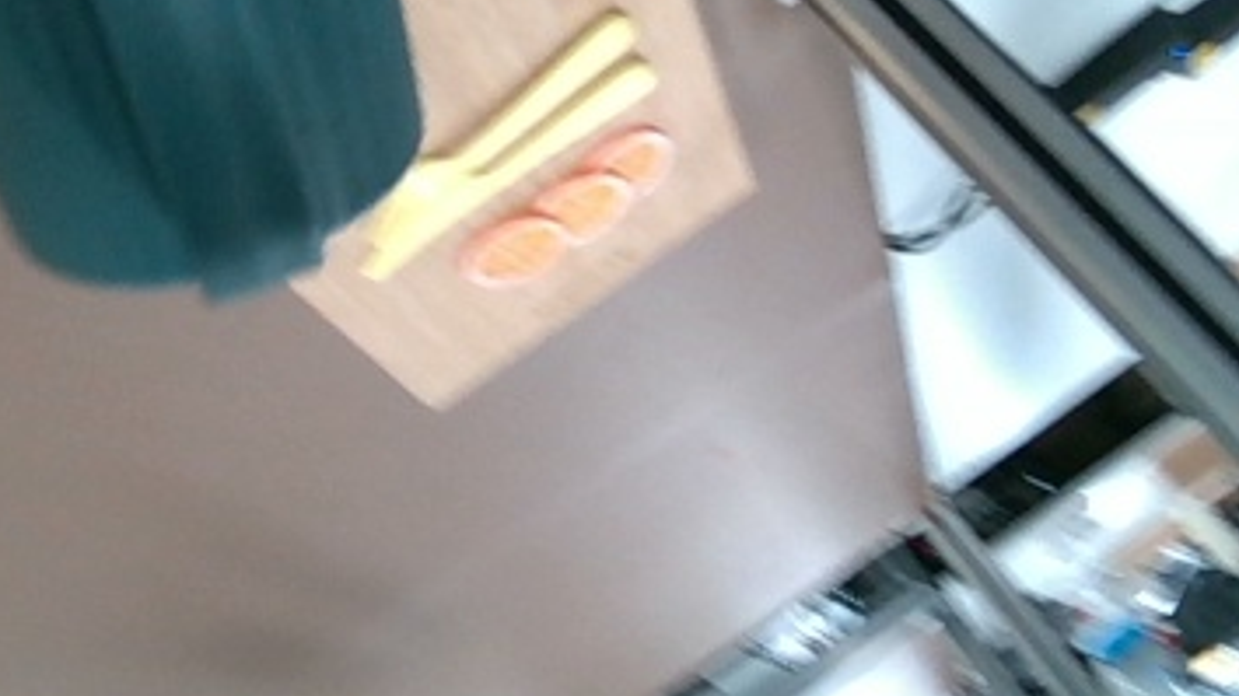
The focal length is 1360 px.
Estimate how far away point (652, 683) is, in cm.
170.7
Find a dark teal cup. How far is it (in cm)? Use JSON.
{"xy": [159, 33], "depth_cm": 15.0}
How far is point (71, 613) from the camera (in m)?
0.818
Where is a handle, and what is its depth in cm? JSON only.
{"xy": [603, 36], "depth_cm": 62.9}
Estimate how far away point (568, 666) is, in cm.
145.3
